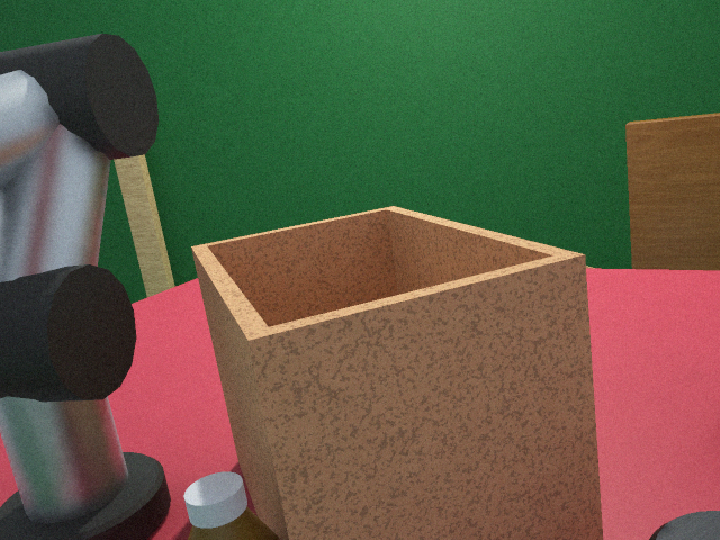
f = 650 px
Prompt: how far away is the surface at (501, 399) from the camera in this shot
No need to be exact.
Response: 38cm

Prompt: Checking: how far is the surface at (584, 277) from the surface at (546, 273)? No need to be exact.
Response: 3cm

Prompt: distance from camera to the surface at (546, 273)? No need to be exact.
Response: 37cm

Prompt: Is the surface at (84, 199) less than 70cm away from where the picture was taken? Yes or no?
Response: yes

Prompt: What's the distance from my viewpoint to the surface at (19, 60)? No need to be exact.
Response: 56cm

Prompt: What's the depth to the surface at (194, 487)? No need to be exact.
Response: 35cm

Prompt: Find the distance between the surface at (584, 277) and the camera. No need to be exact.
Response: 38cm

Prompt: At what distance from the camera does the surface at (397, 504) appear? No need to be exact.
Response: 37cm

